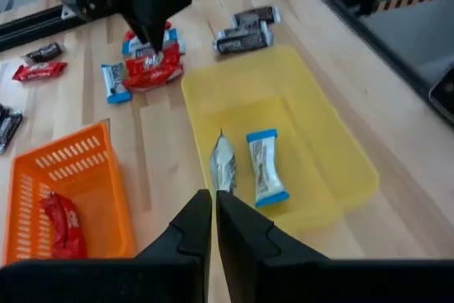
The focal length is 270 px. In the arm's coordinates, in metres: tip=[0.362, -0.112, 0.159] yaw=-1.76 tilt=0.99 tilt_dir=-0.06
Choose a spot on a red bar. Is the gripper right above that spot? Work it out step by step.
Red bar: at (62, 223)
Going straight down, the gripper lands at: (237, 284)
Gap right in the image: about -0.170 m
Gap up in the image: about 0.057 m
Image right, in the arm's axes = (cos(yaw), sin(yaw)) = (cos(-1.76), sin(-1.76)) = (-0.188, -0.982)
Image up, in the arm's axes = (-sin(yaw), cos(yaw)) = (0.982, -0.188)
Move = gap right * image right + gap up * image up = -0.170 * (-0.188, -0.982) + 0.057 * (0.982, -0.188) = (0.088, 0.156) m
Goal = tip + move = (0.362, -0.112) + (0.088, 0.156) = (0.450, 0.044) m
Distance to move = sqrt(0.088^2 + 0.156^2) = 0.179 m
Lined up (within 0.02 m)? 0.179 >= 0.02, so no
